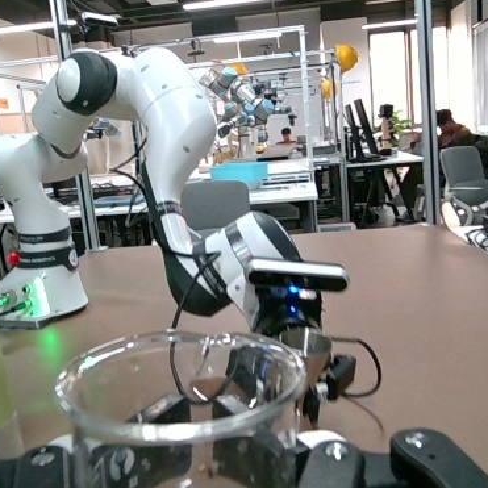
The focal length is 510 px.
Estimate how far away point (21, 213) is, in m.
1.035
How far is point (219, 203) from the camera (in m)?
2.643
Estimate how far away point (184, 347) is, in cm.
14.9
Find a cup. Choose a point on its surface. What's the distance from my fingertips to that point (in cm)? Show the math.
Where the fingertips would meet: at (204, 403), depth ≈ 16.4 cm
Cup: at (190, 466), depth ≈ 10.0 cm
Ahead = object depth − fingertip depth = 10.0 − 16.4 = -6.4 cm
Right of the fingertips ≈ 0.1 cm
Down from the fingertips ≈ -1.1 cm
Straight-line distance = √(ahead² + right² + down²) = √((-6.4)² + 0.1² + (-1.1)²) = 6.5 cm
